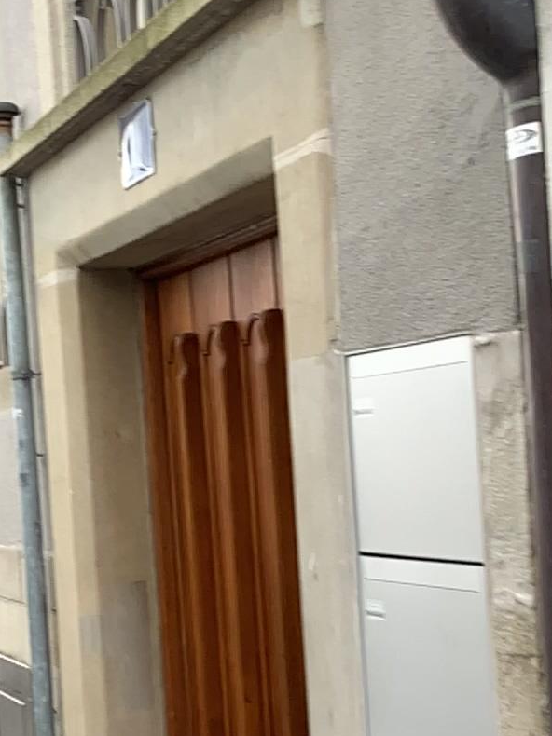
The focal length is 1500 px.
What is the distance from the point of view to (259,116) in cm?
264

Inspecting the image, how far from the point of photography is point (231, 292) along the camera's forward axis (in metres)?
3.38

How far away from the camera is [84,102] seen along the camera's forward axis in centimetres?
348

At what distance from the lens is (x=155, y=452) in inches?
149

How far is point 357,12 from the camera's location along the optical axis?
7.58 feet

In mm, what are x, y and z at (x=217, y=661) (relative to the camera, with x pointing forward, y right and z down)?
(3564, -140, 704)

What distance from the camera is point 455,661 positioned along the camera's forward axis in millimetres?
2087

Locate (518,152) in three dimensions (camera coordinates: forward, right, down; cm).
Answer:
(185, 30, -27)

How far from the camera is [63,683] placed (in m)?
3.86

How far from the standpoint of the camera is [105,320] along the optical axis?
387 centimetres

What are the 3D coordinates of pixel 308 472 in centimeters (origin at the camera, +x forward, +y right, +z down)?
(248, 5, 17)

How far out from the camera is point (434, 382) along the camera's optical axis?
83.3 inches
